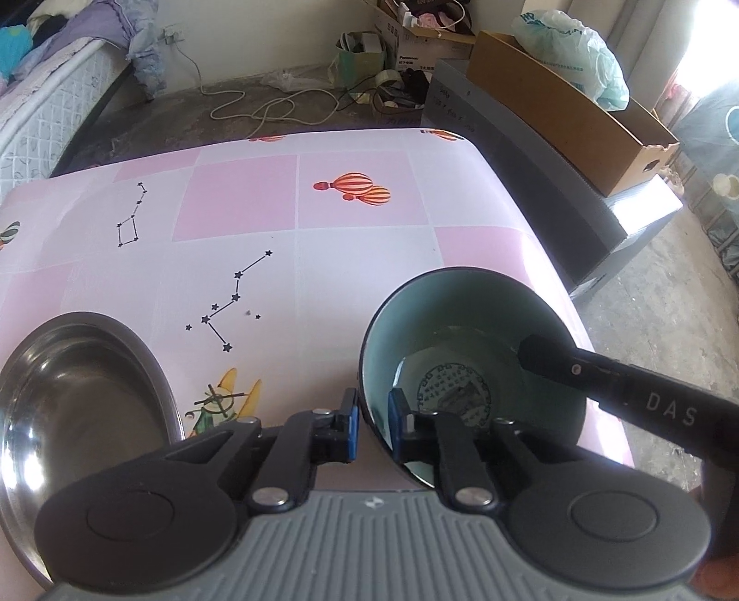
How far into the scene is the point at (575, 190), counting from the camera?
[a] 1338 millimeters
[b] 481 millimeters
[c] 802 millimeters
[d] 2231 millimeters
b
How far do you reckon the point at (659, 242) is from the point at (575, 190)?
[a] 1062 millimeters
[b] 522 millimeters
a
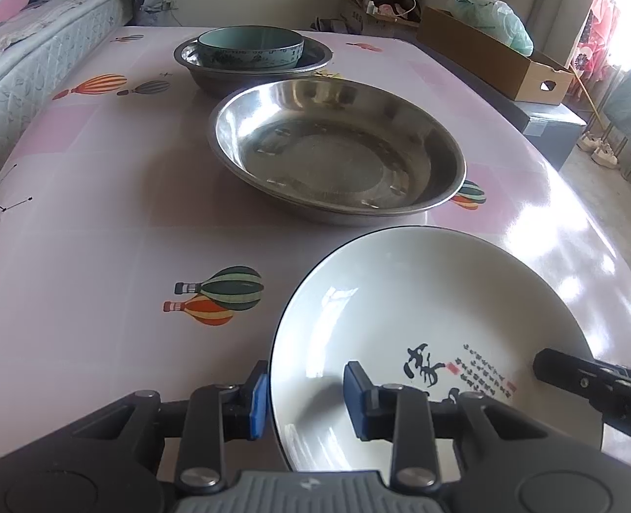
How far into the scene is the point at (326, 378), counting from the camera?
[a] 109 millimeters
[b] 159 millimeters
b
How far do you reckon the point at (592, 273) is from the point at (365, 76)?
[a] 363 millimeters
[b] 608 millimeters
[c] 1706 millimeters
[d] 1018 millimeters
a
